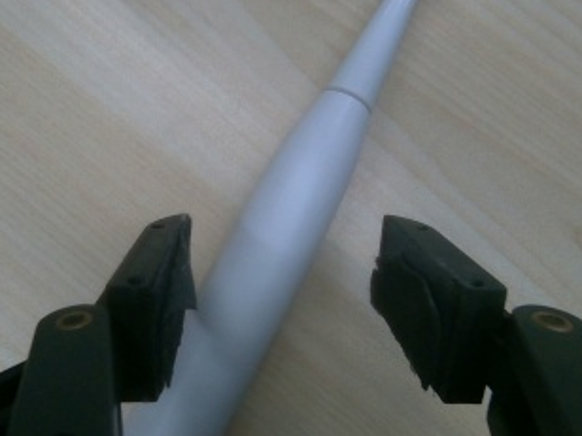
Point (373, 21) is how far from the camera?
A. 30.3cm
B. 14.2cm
B
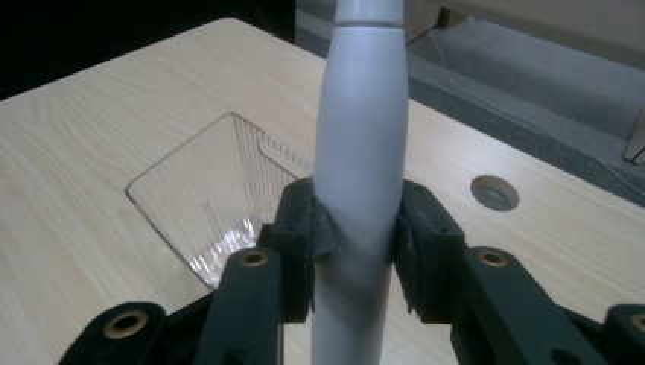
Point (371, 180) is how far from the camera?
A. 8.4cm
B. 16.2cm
A
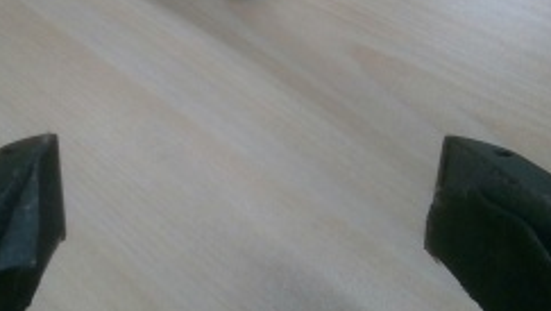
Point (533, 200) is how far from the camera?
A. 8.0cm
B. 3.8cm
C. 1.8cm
A
